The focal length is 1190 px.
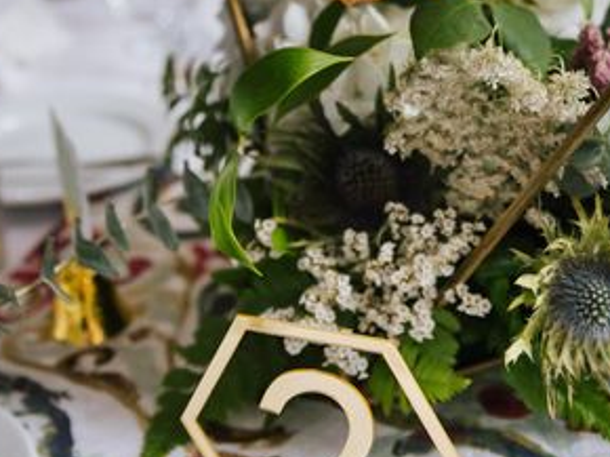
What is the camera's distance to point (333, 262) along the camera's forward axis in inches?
23.1

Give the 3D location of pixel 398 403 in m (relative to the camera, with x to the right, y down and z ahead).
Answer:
(0.05, 0.09, 0.63)

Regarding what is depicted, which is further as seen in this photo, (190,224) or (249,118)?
(190,224)

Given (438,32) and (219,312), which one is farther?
(219,312)

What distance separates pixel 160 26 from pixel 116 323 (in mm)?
545

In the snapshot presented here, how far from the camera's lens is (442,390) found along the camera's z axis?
589 millimetres

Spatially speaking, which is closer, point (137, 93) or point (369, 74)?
point (369, 74)

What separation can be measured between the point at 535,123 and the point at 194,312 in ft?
1.00

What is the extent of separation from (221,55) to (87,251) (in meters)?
0.18

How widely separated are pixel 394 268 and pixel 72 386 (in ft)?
0.76

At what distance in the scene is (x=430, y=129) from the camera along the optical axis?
1.83ft

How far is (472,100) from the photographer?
21.5 inches

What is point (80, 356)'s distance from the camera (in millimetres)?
730

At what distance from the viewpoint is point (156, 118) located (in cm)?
105

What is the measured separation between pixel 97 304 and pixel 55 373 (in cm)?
5

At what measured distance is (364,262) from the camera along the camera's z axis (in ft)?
1.92

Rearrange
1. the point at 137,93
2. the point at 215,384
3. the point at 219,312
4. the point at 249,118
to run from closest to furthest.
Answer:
the point at 249,118
the point at 215,384
the point at 219,312
the point at 137,93

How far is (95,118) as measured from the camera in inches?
42.3

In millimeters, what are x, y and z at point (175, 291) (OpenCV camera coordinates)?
(-84, 41, 790)

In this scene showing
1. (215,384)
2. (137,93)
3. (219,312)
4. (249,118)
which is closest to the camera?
(249,118)

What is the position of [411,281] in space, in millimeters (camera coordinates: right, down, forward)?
(51, 25, 569)

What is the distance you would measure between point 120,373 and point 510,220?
28cm

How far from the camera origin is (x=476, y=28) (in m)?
0.55
